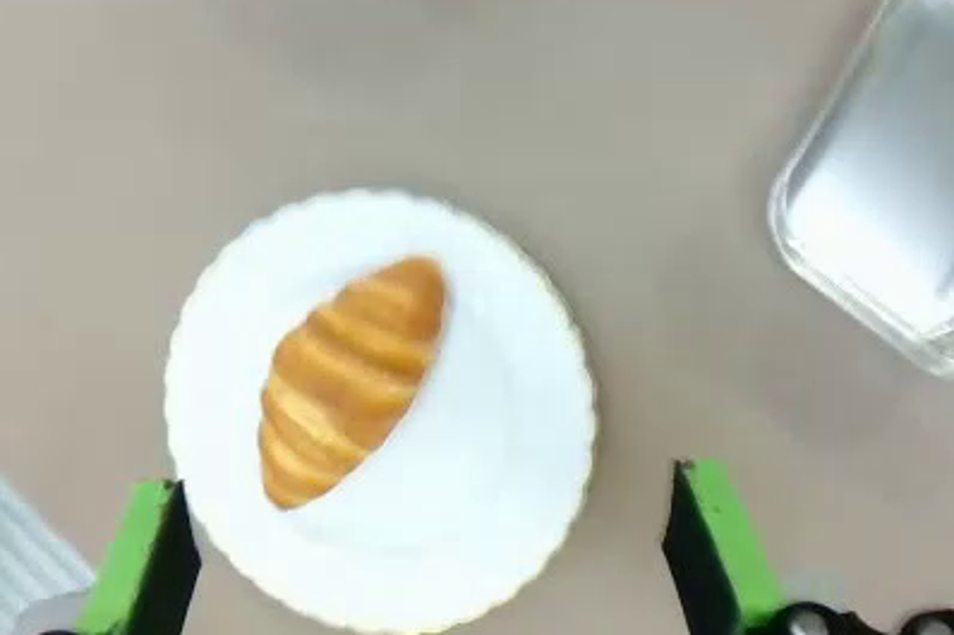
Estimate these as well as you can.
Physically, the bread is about 13 cm in length.
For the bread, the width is 7 cm.
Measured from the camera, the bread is 40 cm away.
